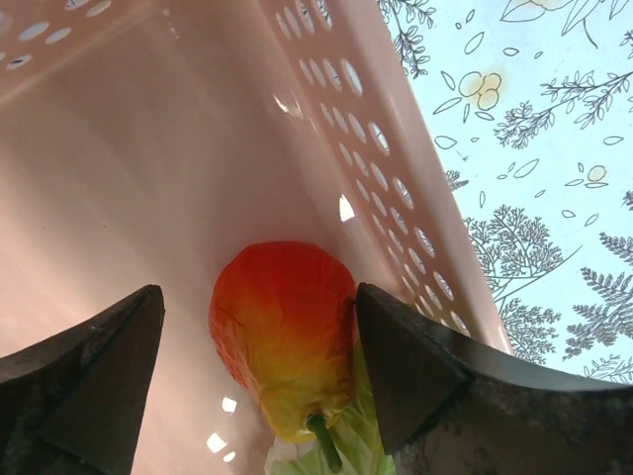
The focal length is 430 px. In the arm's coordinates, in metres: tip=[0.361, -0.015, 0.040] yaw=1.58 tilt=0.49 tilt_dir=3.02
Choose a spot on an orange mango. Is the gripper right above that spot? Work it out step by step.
Orange mango: at (284, 291)
Where the gripper would land: (258, 294)
Offset right in the picture ≈ 0.008 m
Offset up in the picture ≈ 0.002 m
Picture right, in the arm's axes = (cos(yaw), sin(yaw)) = (cos(1.58), sin(1.58)) = (-0.009, 1.000)
Picture up, in the arm's axes = (-sin(yaw), cos(yaw)) = (-1.000, -0.009)
Move = offset right × picture right + offset up × picture up = 0.008 × (-0.009, 1.000) + 0.002 × (-1.000, -0.009) = (-0.002, 0.008) m
New position = tip + move = (0.361, -0.015) + (-0.002, 0.008) = (0.359, -0.007) m
Distance to move = √((-0.002)² + 0.008²) = 0.008 m
Lined up (within 0.02 m)? 0.008 < 0.02, so yes
